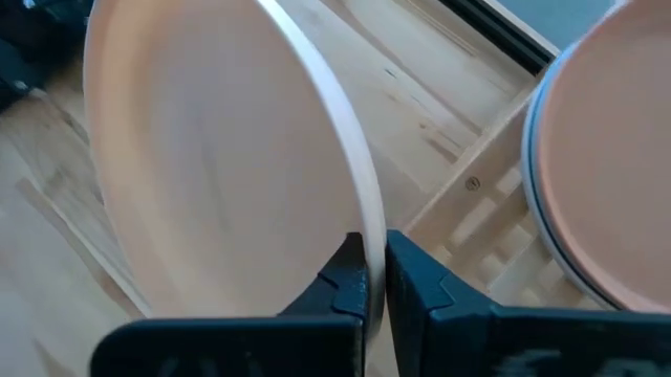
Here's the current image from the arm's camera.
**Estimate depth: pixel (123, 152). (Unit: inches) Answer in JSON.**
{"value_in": 6.7}

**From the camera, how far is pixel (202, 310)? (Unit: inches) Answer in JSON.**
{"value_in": 6.5}

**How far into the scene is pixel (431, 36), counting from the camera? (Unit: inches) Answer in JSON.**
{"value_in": 15.7}

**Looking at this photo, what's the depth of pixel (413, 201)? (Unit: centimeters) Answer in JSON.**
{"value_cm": 37.2}

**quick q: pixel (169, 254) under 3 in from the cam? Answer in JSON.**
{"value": false}

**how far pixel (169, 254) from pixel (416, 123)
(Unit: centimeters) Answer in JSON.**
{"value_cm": 29.6}

